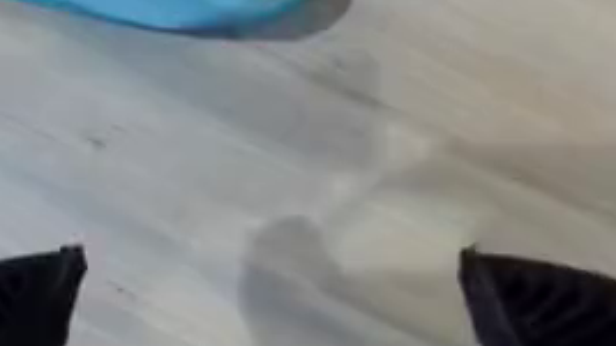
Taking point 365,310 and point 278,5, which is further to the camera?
point 365,310

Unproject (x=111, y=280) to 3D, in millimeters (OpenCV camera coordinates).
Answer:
(-101, 55, 427)

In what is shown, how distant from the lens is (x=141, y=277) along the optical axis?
0.425m

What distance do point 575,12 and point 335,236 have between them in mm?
153

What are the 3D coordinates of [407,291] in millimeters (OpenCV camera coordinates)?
(48, 58, 412)

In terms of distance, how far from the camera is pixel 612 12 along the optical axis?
399 mm

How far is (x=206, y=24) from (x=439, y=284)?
0.550 feet

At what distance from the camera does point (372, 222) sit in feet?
1.354

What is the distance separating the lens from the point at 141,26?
16.12 inches

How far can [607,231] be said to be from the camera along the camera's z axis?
0.402m

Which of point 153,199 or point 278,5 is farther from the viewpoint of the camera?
point 153,199

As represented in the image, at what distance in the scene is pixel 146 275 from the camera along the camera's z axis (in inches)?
16.73

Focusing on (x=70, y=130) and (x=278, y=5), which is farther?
(x=70, y=130)

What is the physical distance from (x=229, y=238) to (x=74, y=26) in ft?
0.437

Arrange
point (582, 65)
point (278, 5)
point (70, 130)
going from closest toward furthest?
point (278, 5) < point (582, 65) < point (70, 130)

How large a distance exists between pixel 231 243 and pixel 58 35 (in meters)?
0.138

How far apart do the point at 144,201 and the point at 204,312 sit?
6.4 centimetres

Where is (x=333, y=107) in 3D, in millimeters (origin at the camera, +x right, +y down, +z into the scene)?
(12, -32, 413)

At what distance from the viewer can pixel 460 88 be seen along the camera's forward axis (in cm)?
40.7

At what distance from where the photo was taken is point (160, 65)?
1.380 feet

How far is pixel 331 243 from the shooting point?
41.5 centimetres

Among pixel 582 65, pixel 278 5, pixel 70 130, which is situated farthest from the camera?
pixel 70 130

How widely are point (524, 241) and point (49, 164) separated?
9.42 inches
